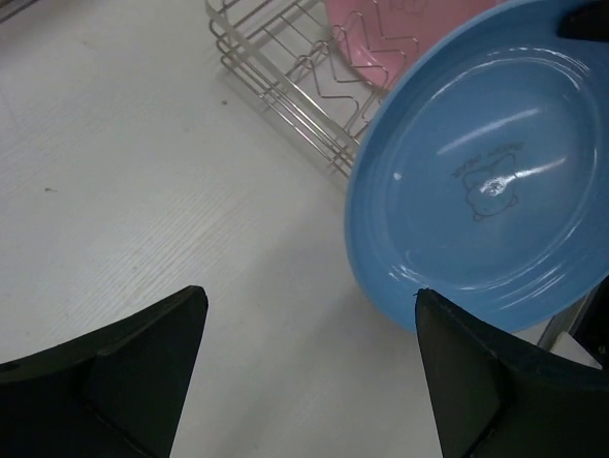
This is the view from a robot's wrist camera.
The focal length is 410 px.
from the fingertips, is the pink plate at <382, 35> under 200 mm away nope
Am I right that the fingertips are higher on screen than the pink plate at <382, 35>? nope
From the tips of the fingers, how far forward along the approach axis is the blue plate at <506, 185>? about 10.2 cm
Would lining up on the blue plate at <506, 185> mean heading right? yep
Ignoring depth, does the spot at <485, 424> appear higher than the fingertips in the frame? nope
